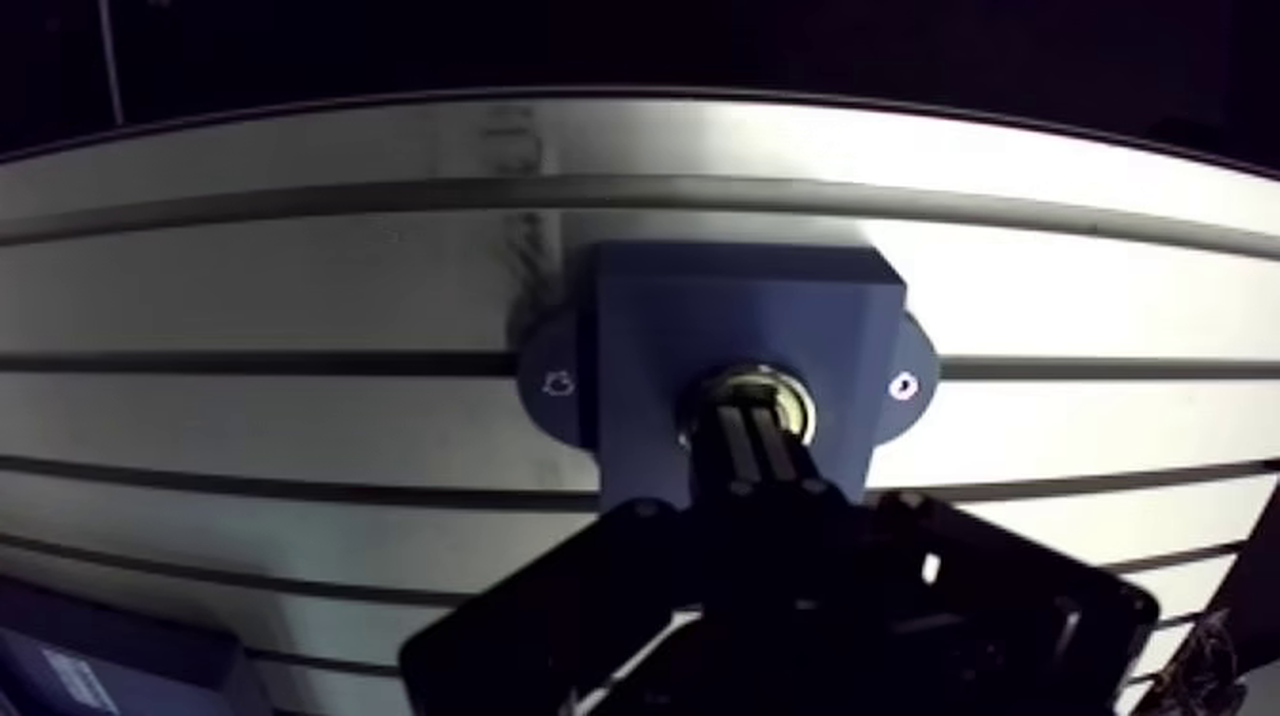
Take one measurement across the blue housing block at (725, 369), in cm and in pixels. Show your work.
True span ≈ 11.7 cm
Opposite edges: (516, 380), (937, 358)
Span in pixels = √((937 - 516)² + (380 - 358)²) = 422 px
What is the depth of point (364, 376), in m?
0.208
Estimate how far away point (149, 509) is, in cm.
23.9
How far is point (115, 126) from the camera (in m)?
0.168
